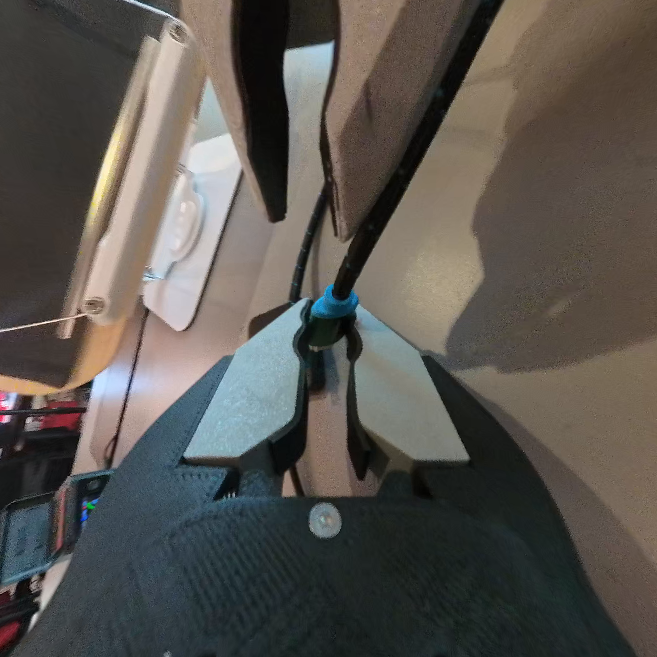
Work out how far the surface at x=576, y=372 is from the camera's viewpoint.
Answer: Approx. 10.1 cm
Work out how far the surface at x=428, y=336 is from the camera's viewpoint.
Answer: Approx. 13.6 cm
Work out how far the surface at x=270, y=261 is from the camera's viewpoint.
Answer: Approx. 22.8 cm
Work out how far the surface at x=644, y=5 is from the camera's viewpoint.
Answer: Approx. 10.6 cm
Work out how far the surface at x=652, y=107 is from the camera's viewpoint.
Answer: Approx. 10.0 cm
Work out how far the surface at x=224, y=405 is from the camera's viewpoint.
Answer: Approx. 7.7 cm
